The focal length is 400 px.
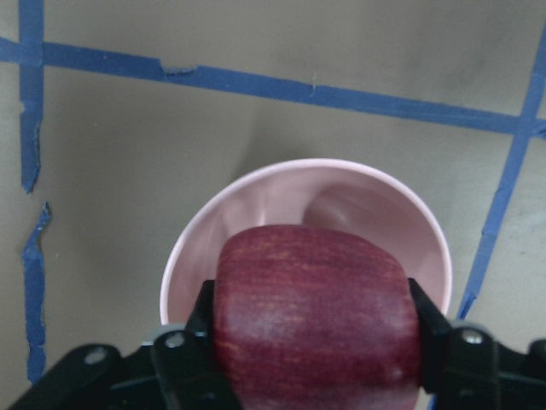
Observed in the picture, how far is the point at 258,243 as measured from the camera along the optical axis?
137 millimetres

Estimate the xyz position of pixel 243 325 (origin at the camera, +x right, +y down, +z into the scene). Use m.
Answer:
(-0.010, 0.035, 0.115)

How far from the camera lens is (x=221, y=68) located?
0.183 m

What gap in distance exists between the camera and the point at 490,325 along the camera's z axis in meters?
0.248

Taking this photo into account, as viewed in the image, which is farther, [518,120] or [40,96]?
[518,120]

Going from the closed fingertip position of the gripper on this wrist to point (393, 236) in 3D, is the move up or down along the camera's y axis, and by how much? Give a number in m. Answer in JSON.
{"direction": "up", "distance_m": 0.022}

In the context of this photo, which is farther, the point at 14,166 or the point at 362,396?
the point at 14,166

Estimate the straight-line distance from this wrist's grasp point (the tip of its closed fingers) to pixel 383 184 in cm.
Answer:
7.3

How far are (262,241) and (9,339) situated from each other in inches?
6.39

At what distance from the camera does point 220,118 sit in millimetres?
189

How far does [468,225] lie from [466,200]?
0.016 meters

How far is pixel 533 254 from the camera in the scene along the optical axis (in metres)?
0.236

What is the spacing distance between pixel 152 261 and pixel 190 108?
3.16 inches

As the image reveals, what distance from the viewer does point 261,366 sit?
11.1 centimetres

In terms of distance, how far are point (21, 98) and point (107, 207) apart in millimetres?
60

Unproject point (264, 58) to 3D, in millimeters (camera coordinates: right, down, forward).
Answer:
(-7, -67, 184)

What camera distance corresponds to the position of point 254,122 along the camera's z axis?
7.54 inches

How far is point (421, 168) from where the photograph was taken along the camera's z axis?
21.0cm

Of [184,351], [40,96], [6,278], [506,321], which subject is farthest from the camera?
[506,321]

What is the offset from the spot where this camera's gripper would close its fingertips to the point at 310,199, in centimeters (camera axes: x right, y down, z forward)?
(0.5, -4.1, 4.7)

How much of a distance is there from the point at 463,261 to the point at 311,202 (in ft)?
0.326

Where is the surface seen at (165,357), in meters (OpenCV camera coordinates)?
(-0.028, 0.038, 0.099)

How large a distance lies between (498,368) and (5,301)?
219 millimetres

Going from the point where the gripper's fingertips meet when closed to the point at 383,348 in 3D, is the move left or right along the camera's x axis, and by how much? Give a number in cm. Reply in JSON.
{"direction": "right", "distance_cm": 1.8}

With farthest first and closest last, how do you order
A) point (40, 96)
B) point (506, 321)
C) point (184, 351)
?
point (506, 321) > point (40, 96) > point (184, 351)

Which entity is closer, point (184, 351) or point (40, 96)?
point (184, 351)

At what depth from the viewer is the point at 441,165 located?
211 millimetres
